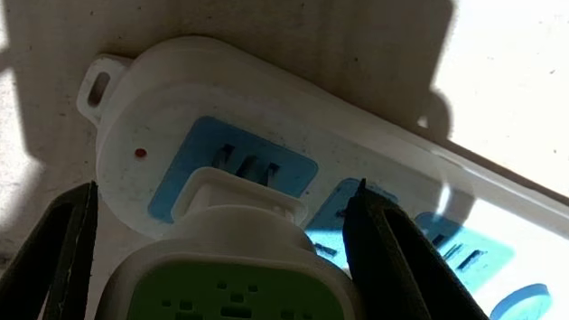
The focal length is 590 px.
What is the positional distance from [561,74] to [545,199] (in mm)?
37

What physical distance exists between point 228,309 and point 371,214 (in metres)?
0.035

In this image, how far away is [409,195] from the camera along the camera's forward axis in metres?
0.169

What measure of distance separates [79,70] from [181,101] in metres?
0.039

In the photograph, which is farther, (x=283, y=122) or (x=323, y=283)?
(x=283, y=122)

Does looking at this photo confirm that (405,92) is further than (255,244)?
Yes

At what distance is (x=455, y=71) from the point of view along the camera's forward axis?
0.603 feet

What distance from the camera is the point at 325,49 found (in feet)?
0.571

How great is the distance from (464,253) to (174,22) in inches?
4.22

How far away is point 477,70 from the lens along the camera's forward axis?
0.184m

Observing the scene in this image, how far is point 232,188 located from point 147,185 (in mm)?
38

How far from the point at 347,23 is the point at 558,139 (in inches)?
3.14

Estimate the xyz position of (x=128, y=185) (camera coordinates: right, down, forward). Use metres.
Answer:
(-0.043, 0.007, 0.156)

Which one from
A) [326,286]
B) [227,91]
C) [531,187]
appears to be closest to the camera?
[326,286]

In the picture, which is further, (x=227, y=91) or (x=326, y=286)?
(x=227, y=91)

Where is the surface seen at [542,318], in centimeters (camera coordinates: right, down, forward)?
(8.0, 5.1, 19.9)

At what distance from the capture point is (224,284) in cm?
9.0

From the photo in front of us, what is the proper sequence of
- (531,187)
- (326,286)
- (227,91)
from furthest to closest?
(531,187) → (227,91) → (326,286)

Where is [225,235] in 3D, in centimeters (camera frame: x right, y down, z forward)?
(-1.0, 1.3, 10.2)

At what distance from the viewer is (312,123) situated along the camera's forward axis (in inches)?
6.20

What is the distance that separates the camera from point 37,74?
163 mm

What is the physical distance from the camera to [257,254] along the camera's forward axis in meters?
0.099

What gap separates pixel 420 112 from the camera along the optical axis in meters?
0.189
